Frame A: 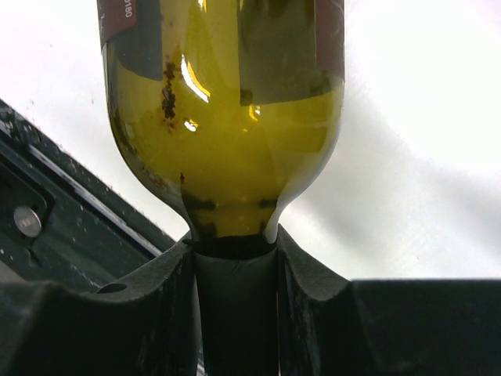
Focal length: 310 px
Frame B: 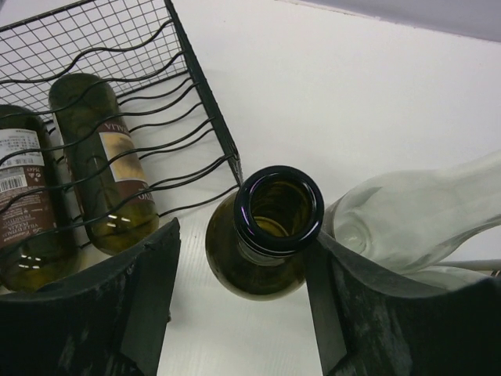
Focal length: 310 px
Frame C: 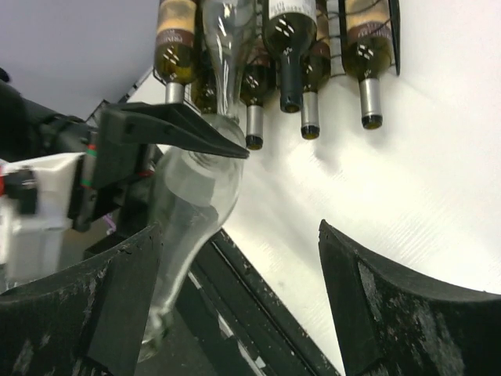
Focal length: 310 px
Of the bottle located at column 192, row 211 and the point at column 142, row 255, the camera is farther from the bottle located at column 192, row 211.
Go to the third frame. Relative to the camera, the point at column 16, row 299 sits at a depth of 6.5 centimeters.
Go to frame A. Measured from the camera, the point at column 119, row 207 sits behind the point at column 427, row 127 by 7.7 centimeters.
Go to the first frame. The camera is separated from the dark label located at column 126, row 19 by 8.0 centimeters.
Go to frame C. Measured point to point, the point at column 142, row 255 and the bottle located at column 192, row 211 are 14.6 centimeters apart.
